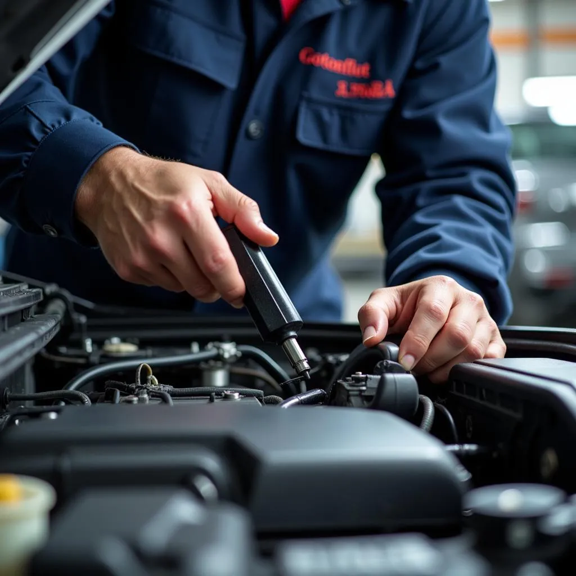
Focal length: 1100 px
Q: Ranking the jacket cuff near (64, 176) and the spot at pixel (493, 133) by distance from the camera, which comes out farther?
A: The spot at pixel (493, 133).
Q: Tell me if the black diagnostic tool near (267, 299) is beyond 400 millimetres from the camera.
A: Yes.
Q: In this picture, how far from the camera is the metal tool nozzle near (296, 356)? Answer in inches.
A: ~31.0 inches.
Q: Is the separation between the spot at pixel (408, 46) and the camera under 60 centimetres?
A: No.
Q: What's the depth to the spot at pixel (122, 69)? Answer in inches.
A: ~43.0 inches.
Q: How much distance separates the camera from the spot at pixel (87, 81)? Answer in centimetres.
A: ~109.1 centimetres.
